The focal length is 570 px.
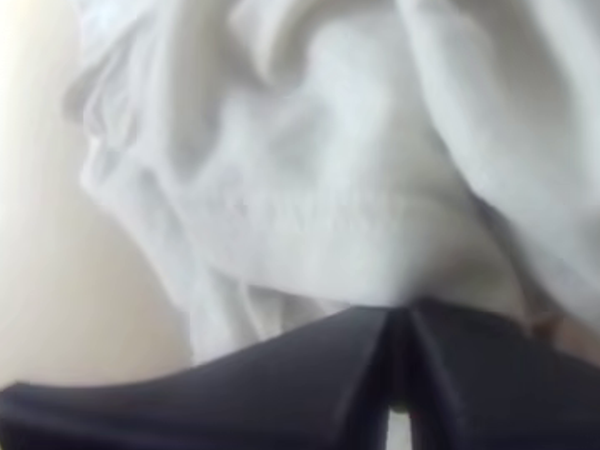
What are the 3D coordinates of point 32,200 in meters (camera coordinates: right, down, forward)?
(-0.136, -0.009, 0.267)

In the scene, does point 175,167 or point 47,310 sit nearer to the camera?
point 175,167

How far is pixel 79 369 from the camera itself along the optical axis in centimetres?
23.5

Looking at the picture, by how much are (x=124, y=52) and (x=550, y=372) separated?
189 mm

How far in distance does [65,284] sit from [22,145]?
0.281 feet

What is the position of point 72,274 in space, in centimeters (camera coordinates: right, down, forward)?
(-10.4, 2.4, 24.7)

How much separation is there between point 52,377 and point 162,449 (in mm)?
230

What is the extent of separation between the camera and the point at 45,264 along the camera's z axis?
254mm

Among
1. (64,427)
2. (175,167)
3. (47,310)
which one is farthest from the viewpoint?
(47,310)

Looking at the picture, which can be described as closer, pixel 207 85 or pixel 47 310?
pixel 207 85

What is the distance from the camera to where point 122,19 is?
0.220 m

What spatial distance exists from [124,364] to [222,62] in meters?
0.141

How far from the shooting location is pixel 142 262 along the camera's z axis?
23.2 cm

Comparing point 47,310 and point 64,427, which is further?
point 47,310

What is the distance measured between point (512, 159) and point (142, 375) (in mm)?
175

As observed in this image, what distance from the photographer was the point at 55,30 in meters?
0.292

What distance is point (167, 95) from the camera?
0.139 m

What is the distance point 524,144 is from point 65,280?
21.3 centimetres

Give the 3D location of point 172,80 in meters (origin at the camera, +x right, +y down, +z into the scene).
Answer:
(-0.033, -0.035, 0.139)

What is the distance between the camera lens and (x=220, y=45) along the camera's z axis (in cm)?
14.0

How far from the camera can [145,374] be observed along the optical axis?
22.0 centimetres

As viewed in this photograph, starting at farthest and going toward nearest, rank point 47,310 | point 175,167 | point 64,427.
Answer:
point 47,310
point 175,167
point 64,427

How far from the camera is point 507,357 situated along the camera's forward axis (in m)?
0.068
